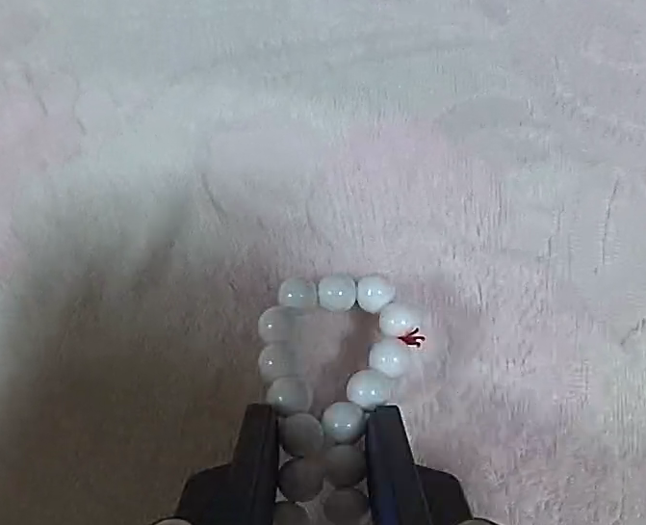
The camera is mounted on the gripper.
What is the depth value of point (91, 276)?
Looks like 18.0 centimetres.
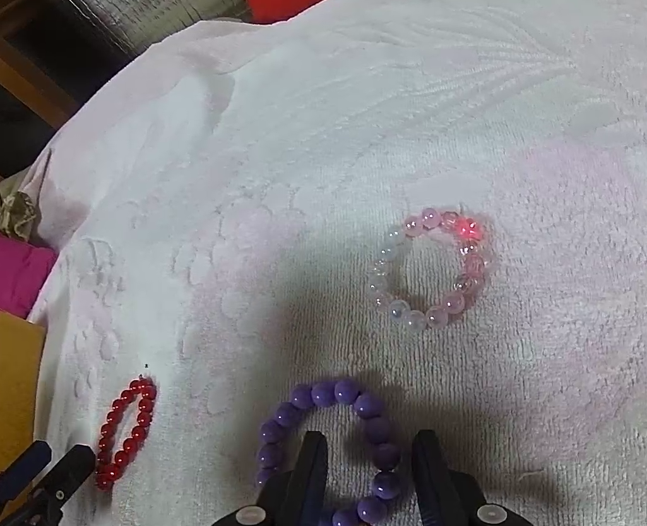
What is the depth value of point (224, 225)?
Looks like 22.9 centimetres.
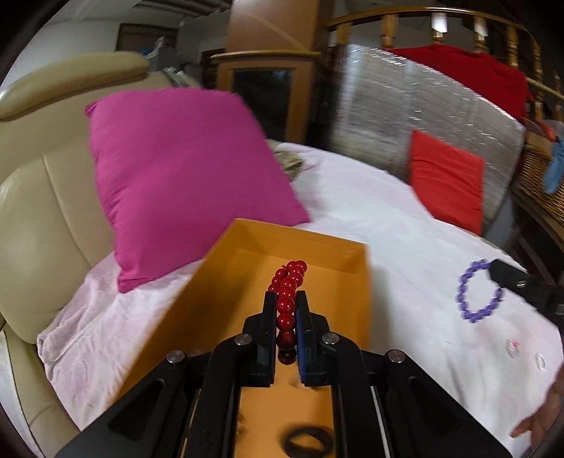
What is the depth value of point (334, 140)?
Looks like 92.6 centimetres.
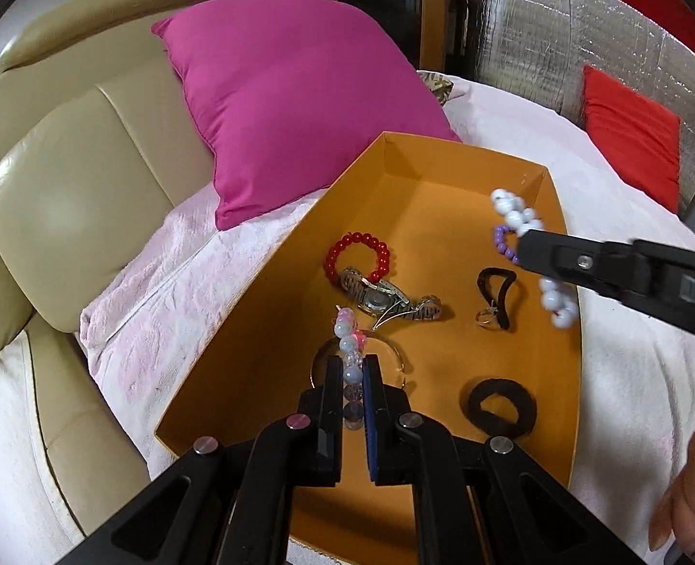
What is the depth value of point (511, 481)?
Looks like 4.7 centimetres.
